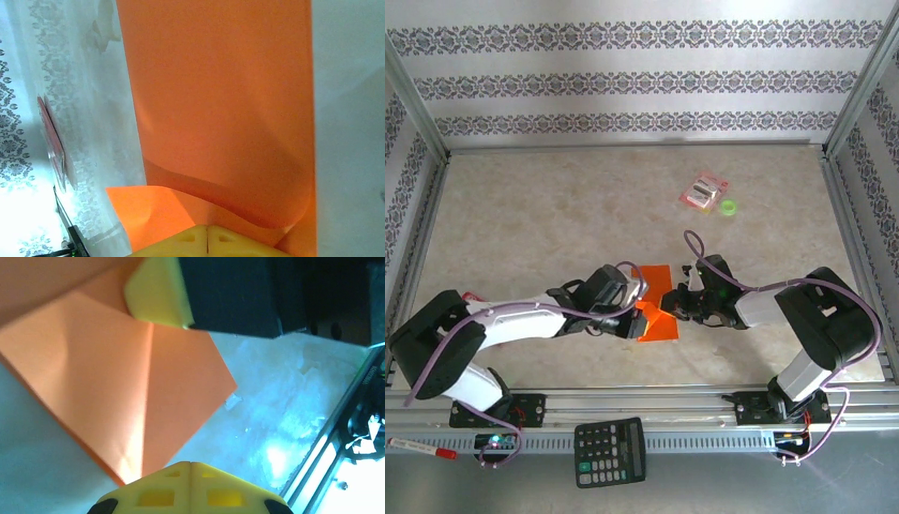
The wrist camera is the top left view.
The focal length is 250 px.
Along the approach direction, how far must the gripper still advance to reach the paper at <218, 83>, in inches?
About 0.4 in.
